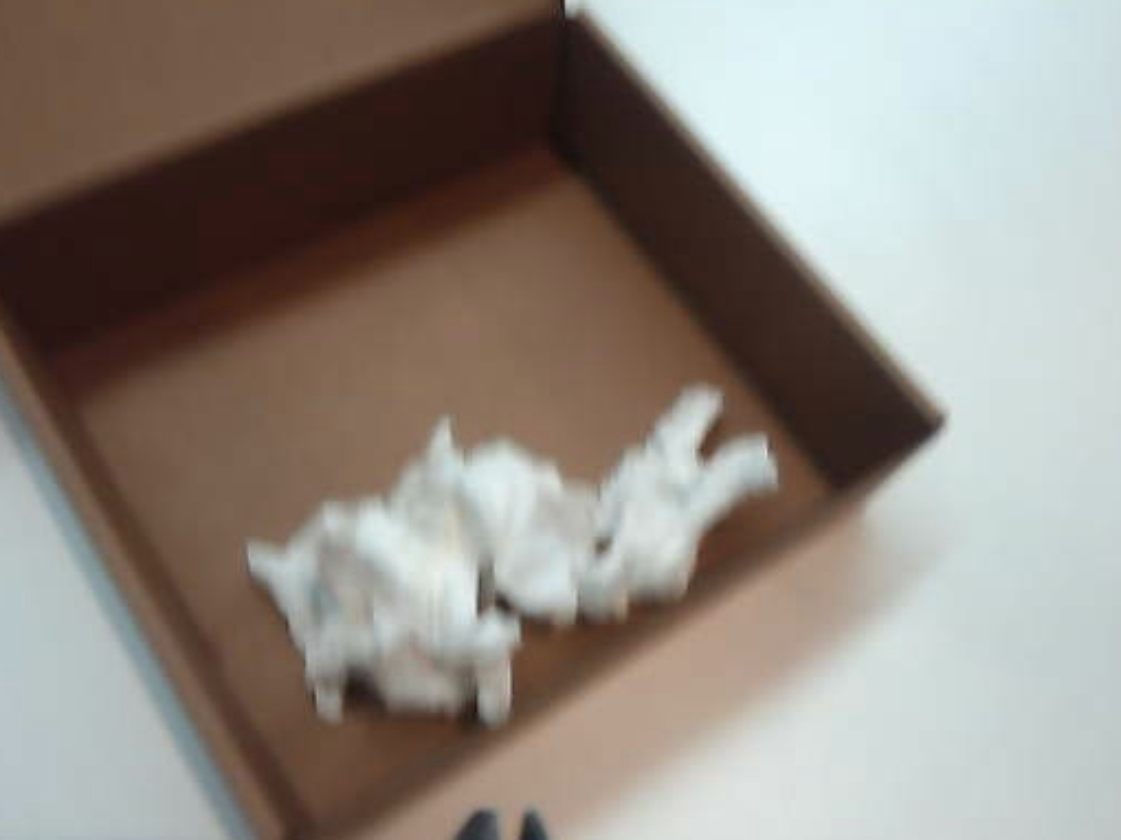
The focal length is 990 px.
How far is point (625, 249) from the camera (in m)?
0.361
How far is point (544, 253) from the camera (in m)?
0.356
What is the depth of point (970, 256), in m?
0.385
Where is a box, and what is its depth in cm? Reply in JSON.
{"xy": [293, 190], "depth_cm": 32.2}
